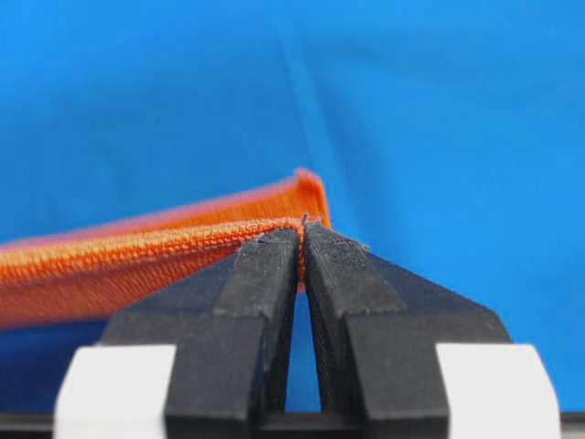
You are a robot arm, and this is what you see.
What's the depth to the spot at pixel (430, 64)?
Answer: It's roughly 282 mm from the lens.
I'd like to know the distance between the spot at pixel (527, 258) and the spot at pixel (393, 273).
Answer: The distance is about 160 mm.
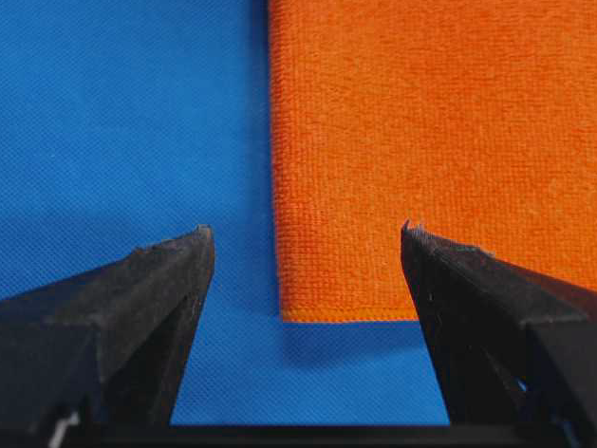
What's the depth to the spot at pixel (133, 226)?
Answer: It's roughly 214 mm from the lens.
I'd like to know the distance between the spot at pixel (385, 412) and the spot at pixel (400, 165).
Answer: The distance is about 87 mm.
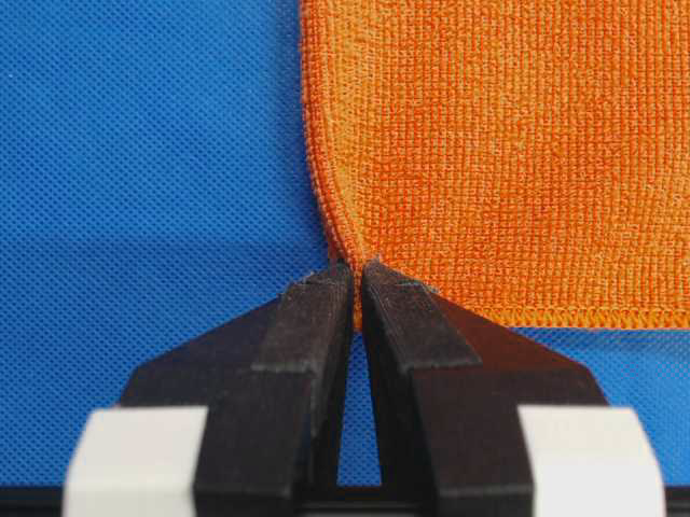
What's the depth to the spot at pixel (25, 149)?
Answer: It's roughly 162 mm from the lens.
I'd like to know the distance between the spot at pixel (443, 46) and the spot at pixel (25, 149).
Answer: The distance is about 105 mm.
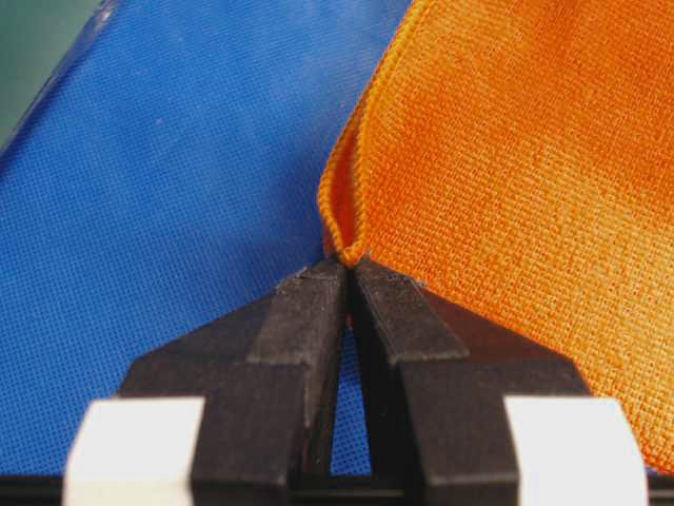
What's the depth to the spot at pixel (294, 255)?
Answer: It's roughly 179 mm from the lens.
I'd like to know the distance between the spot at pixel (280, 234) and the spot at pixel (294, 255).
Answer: The distance is about 7 mm.
